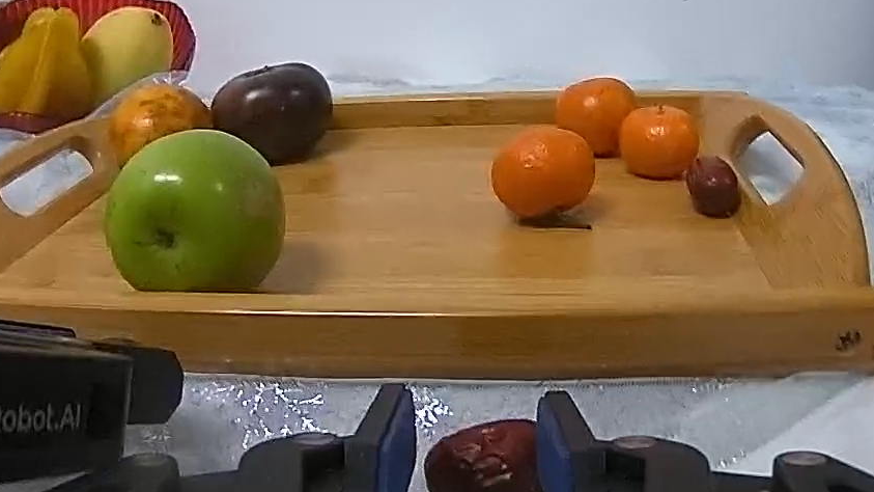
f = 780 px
### Which is smaller in real life, the green apple or the smaller tangerine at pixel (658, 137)?
the smaller tangerine

### The green apple stays where it is. Does the red date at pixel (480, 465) need to be moved left or right to reach it?
left

### Seen from the wrist camera, is moving the smaller tangerine toward the green apple a move to the right or to the left?
left

### In the photo, is the green apple further right or further left than the wooden tray at pixel (405, 273)?
left

### What is the depth of the wooden tray at pixel (405, 273) relative to the red date, as seen from the camera: closer or farther?
farther

### If someone slid the wooden tray at pixel (405, 273) over to the red date, would it travel up or down in the frame?
down

### Which is true of the red date compared with the smaller tangerine: it is farther from the camera, or it is closer to the camera?
closer

